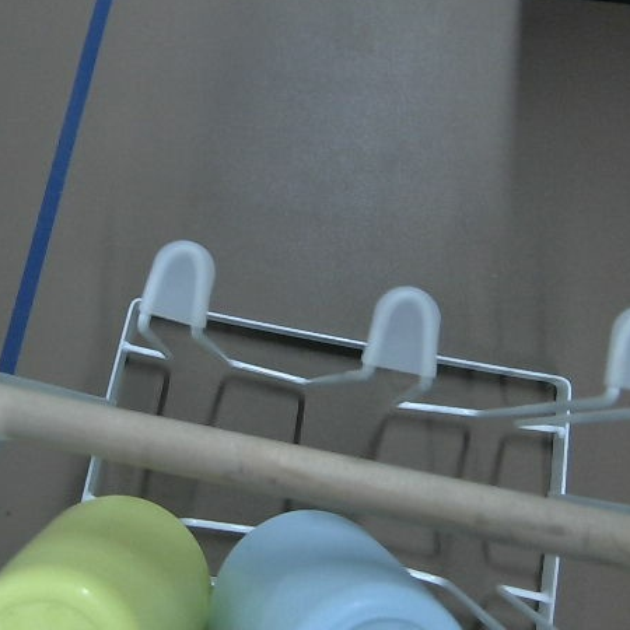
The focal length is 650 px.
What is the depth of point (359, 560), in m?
0.20
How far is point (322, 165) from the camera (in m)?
0.37
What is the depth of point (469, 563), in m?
0.32
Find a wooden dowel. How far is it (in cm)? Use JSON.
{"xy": [79, 423], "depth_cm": 17.0}
